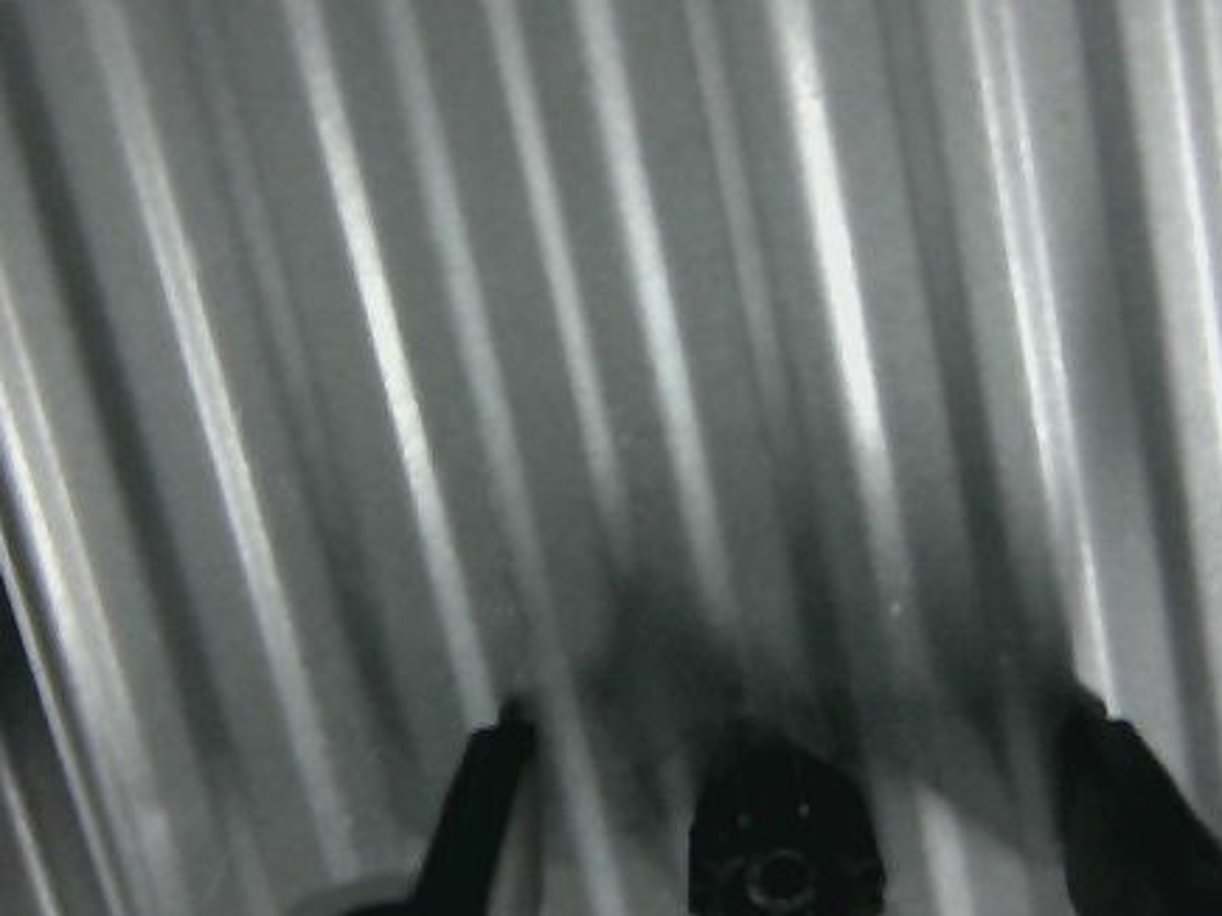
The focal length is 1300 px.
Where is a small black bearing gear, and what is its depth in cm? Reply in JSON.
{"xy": [787, 869], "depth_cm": 14.2}
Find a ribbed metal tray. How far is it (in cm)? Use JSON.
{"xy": [655, 189], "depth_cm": 13.9}
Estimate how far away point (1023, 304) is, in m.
0.141
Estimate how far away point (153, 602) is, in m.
0.146
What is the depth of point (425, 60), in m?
0.136
